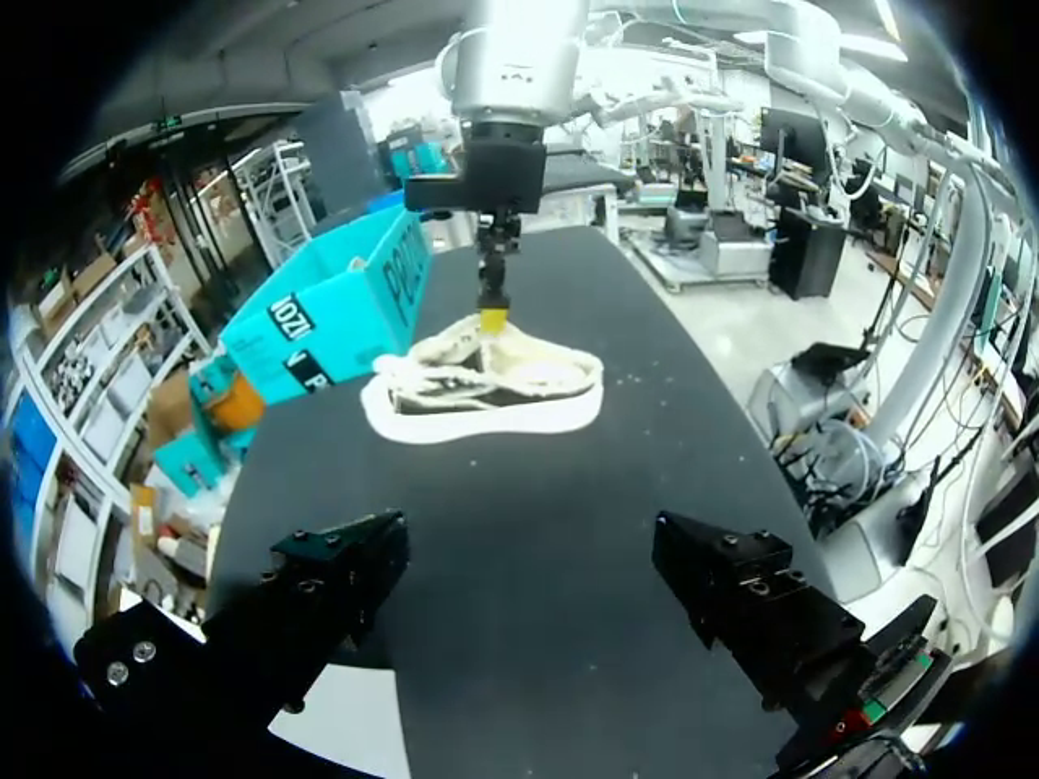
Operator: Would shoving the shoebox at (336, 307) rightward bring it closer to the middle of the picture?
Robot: Yes
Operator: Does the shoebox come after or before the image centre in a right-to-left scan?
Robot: After
